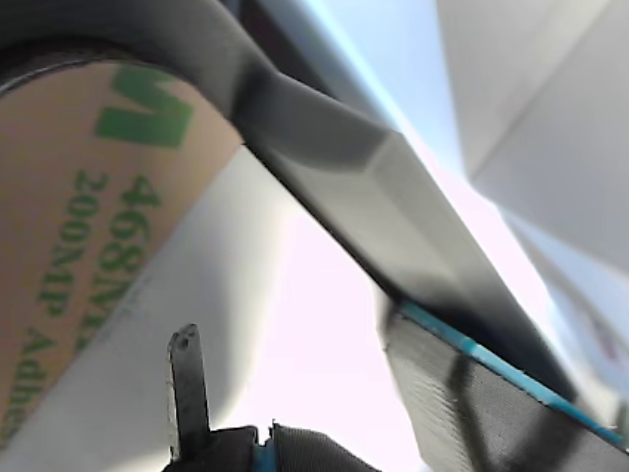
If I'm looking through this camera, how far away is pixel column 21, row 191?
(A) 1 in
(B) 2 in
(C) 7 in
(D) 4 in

D

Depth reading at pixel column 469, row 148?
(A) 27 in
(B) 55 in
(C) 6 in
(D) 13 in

D

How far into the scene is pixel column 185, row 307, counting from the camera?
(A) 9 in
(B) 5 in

B

